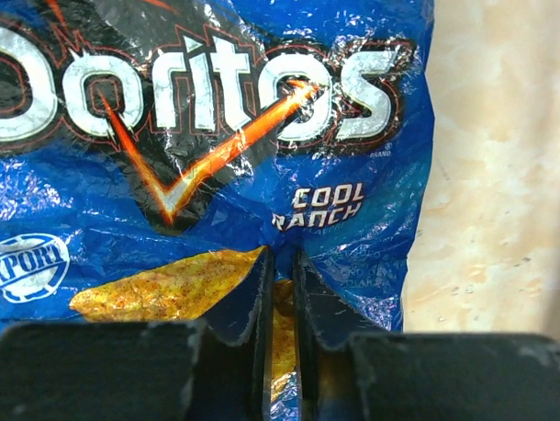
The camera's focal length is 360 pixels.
Estimate how far from the lens point (369, 159) is. Answer in inches. No need to be exact. Leave out the unit.
Answer:
5
How far off is point (55, 193) from point (73, 8) (inches)? No need to be exact. Leave out the unit.
Answer:
2
What is the depth value of point (133, 240) (inches)? No need to be exact. Leave out the unit.
Answer:
5
Distance of point (133, 240) relative to point (465, 210) (inches)? No need to be exact. Leave out the unit.
Answer:
5
What distance separates point (55, 193) from the camera (inches)? No need to be exact. Leave out the unit.
Answer:
5
